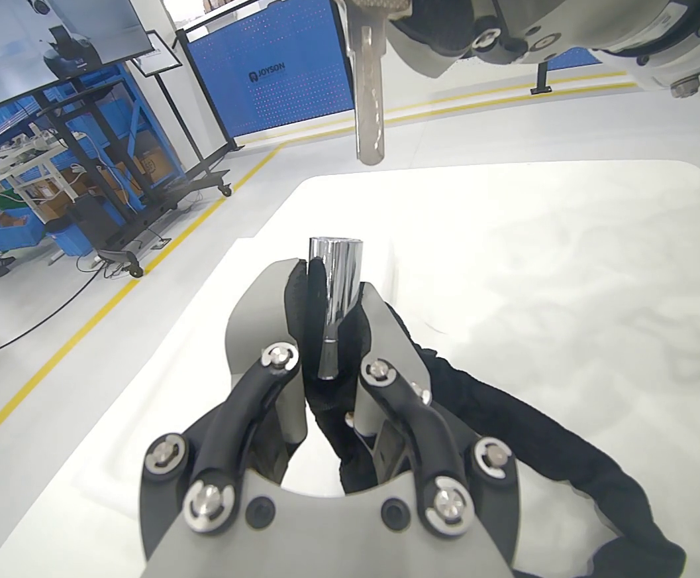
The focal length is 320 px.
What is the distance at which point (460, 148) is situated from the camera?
2.036m

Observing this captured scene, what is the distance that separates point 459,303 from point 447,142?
2.159m

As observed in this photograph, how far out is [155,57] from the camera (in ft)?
7.399

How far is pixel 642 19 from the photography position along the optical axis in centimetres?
11.5

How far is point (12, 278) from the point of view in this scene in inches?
95.28

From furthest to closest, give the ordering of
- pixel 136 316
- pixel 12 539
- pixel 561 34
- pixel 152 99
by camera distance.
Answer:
pixel 152 99, pixel 136 316, pixel 12 539, pixel 561 34

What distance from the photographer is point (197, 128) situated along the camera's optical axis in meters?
3.079

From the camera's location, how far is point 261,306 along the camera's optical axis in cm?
10.3

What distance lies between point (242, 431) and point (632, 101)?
2.945 m

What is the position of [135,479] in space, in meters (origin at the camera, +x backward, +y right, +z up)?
(-0.210, -0.154, -0.137)

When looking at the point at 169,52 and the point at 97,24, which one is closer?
the point at 97,24

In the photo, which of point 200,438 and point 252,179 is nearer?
point 200,438

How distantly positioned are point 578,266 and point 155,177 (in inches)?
127.55

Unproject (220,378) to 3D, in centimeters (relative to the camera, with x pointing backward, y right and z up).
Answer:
(-26.3, -11.0, -7.7)

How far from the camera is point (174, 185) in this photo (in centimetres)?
256.1

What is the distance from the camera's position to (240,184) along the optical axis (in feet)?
8.496

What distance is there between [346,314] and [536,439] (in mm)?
166

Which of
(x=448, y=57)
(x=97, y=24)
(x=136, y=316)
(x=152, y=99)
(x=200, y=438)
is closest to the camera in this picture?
(x=200, y=438)

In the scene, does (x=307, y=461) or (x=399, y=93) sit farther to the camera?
(x=399, y=93)

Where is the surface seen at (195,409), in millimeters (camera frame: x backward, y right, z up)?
(-246, -125, -97)

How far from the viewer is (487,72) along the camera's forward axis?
8.223 feet

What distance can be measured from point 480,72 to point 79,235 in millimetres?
3428

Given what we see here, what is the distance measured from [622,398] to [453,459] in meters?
0.232
